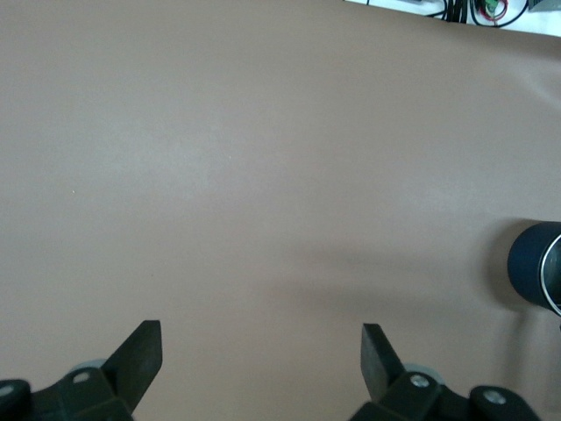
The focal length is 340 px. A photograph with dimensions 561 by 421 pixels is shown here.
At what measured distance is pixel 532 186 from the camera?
2.079ft

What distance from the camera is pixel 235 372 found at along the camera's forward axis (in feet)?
2.040

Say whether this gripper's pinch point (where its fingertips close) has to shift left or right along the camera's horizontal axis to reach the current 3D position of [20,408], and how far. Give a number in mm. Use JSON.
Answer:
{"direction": "left", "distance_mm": 63}

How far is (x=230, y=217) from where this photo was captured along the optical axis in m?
0.615

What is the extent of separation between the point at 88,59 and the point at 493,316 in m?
0.879

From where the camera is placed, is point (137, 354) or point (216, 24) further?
point (216, 24)

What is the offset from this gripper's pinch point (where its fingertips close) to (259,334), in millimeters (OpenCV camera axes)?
(-34, 158, 458)

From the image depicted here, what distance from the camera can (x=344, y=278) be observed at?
2.051ft

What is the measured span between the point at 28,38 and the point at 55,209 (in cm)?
30.2

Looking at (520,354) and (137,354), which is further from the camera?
(520,354)

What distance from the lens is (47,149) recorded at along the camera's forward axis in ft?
1.966

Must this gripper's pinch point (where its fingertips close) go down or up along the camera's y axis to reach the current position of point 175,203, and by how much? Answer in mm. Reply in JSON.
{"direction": "up", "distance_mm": 81}

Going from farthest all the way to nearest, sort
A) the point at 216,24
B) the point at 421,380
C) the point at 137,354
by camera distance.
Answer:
the point at 216,24, the point at 137,354, the point at 421,380

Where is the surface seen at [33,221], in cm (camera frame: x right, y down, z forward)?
(-44.6, 1.3, 60.2)

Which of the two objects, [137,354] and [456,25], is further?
[456,25]

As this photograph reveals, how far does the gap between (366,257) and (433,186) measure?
0.181 m

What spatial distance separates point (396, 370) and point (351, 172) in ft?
1.735

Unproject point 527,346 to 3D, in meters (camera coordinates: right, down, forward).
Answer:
(0.464, 0.252, 0.641)

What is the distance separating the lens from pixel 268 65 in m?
0.609

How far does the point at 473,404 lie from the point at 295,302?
537mm

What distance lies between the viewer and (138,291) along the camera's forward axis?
2.010ft

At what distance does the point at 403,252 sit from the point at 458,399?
55.0 centimetres

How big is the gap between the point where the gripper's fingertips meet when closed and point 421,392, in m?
0.083

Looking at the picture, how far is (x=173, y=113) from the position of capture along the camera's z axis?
0.606m

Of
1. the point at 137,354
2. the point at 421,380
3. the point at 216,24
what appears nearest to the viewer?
the point at 421,380

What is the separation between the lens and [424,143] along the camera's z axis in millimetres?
624

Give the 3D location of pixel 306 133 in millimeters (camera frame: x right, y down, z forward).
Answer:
(42, -146, 616)
